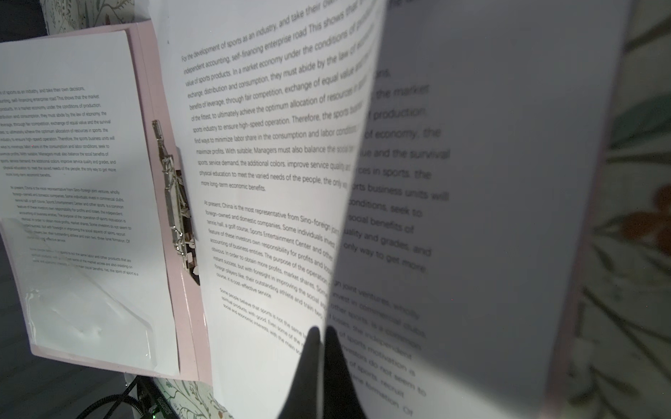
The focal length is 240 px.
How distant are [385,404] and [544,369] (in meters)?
0.066

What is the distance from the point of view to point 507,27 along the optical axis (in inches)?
2.55

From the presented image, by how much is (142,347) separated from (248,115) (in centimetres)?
26.6

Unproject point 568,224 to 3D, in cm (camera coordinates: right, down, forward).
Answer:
(6.2, 0.4, 6.7)

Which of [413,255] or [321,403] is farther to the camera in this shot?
[413,255]

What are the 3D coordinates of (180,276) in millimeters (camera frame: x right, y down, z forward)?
(-143, 57, 216)

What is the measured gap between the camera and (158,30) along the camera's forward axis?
0.150 meters

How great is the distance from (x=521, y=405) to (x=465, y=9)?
11.6 centimetres

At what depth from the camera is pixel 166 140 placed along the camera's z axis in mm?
178

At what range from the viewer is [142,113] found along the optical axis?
187 mm

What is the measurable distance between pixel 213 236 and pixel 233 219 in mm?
30

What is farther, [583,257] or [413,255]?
[413,255]

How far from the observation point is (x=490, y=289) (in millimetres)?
80

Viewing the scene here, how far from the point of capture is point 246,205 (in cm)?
14.1

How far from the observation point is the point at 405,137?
0.277 feet

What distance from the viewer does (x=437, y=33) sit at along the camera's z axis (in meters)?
0.073

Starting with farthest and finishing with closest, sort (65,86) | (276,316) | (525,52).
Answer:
(65,86) → (276,316) → (525,52)
